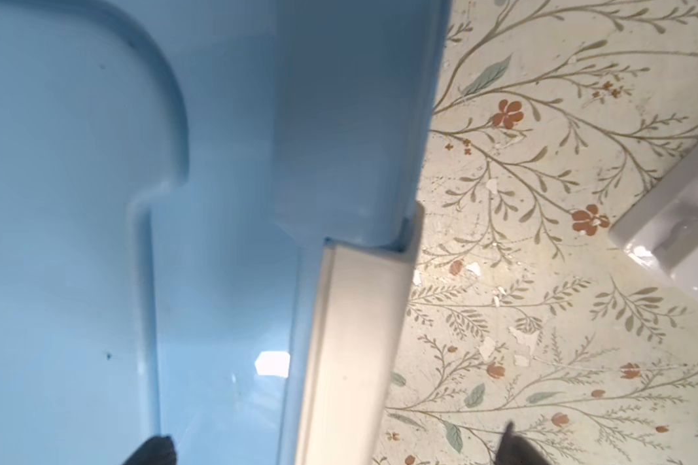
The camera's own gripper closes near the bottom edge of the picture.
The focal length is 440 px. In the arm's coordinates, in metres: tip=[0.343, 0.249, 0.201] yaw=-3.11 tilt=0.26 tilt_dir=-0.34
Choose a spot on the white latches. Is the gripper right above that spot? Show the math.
White latches: pixel (352, 369)
Where the gripper would land: (341, 422)
Error right in the picture ≈ 0.003 m
Error up in the picture ≈ 0.015 m
Picture right, in the arm's axes = (cos(yaw), sin(yaw)) = (cos(-3.11), sin(-3.11)) = (-1.000, -0.032)
Picture up, in the arm's axes = (-sin(yaw), cos(yaw)) = (0.032, -1.000)
Move = error right × picture right + error up × picture up = 0.003 × (-1.000, -0.032) + 0.015 × (0.032, -1.000) = (-0.003, -0.015) m
Goal = tip + move = (0.343, 0.249) + (-0.003, -0.015) = (0.340, 0.234) m
Distance to move = √((-0.003)² + (-0.015)²) = 0.015 m
Lined up (within 0.02 m)? 0.015 < 0.02, so yes
